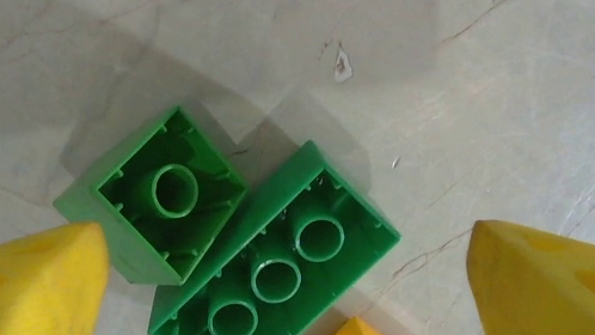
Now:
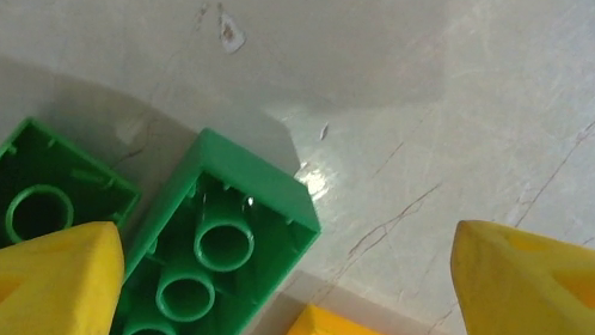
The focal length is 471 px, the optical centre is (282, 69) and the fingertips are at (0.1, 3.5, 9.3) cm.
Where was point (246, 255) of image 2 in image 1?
[336, 249]
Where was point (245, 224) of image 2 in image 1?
[339, 223]
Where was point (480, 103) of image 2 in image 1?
[521, 161]
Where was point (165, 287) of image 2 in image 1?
[262, 267]
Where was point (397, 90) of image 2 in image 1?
[459, 138]
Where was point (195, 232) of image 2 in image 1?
[293, 225]
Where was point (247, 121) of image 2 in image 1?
[338, 142]
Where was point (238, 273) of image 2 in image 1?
[318, 268]
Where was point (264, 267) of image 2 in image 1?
[339, 266]
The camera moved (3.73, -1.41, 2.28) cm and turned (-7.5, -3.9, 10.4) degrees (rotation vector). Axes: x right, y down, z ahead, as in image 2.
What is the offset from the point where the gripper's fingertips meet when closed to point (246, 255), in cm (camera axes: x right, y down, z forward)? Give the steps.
Match in image 1: (336, 249)
Lens distortion: small
With the camera's turn undone = (336, 249) rotated by (7.5, 3.9, -10.4) degrees = (391, 168)
Parallax in x = 391 - 246 = 145 px
Pixels from centre = 391 - 282 = 109 px
Depth = (focal length * move right - pixels from centre * move ahead) / parallax = (471 * 3.73 - 109 * 2.28) / 145 = (1756.83 - 248.52) / 145 = 1508.31 / 145 = 10.4 cm
Right of the camera = (x - centre x) * depth / focal length = (246 - 282) * 10.4 / 471 = -0.8 cm
Down from the camera = (y - centre y) * depth / focal length = (255 - 69) * 10.4 / 471 = 4.1 cm
Offset = (right, down, depth) - fingertips = (-0.8, 4.1, 10.4) - (0.1, 3.5, 9.3) = (-0.9, 0.6, 1.1) cm
Between the fingers? maybe
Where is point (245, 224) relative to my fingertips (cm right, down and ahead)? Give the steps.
Match in image 1: (339, 223)
Lens distortion: small
With the camera's turn undone = (339, 223) rotated by (7.5, 3.9, -10.4) degrees = (390, 144)
Parallax in x = 390 - 245 = 145 px
Pixels from centre = 390 - 282 = 108 px
Depth = (focal length * move right - pixels from centre * move ahead) / parallax = (471 * 3.73 - 108 * 2.28) / 145 = (1756.83 - 246.24) / 145 = 1510.59 / 145 = 10.4 cm
Right of the camera = (x - centre x) * depth / focal length = (245 - 282) * 10.4 / 471 = -0.8 cm
Down from the camera = (y - centre y) * depth / focal length = (224 - 69) * 10.4 / 471 = 3.4 cm
Offset = (right, down, depth) - fingertips = (-0.8, 3.4, 10.4) - (0.1, 3.5, 9.3) = (-0.9, -0.1, 1.1) cm
Between the fingers? maybe
